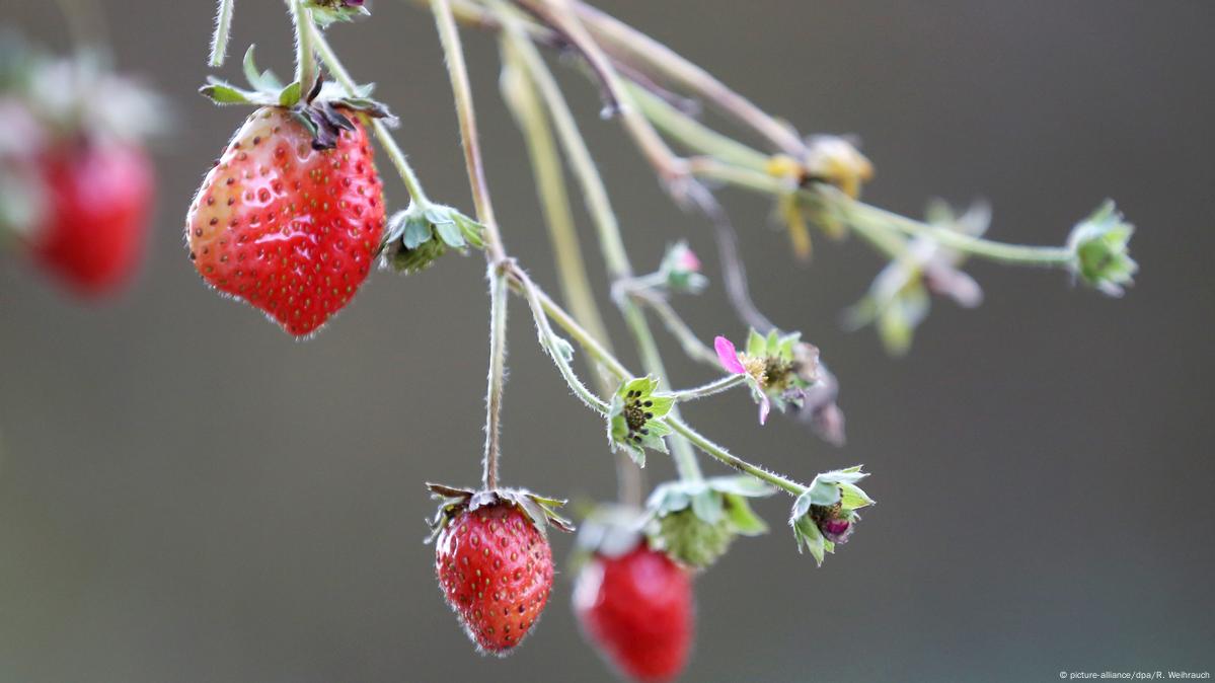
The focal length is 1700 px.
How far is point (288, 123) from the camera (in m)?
0.214
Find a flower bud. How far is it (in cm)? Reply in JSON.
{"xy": [1104, 250], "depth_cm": 27.0}
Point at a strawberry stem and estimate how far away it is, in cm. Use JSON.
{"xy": [374, 124], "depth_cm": 20.6}
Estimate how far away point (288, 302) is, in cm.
21.8
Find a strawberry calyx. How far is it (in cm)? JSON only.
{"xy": [300, 103], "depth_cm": 21.2}
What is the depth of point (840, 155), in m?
0.281
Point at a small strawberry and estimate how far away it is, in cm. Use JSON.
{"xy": [291, 202], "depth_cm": 21.6}
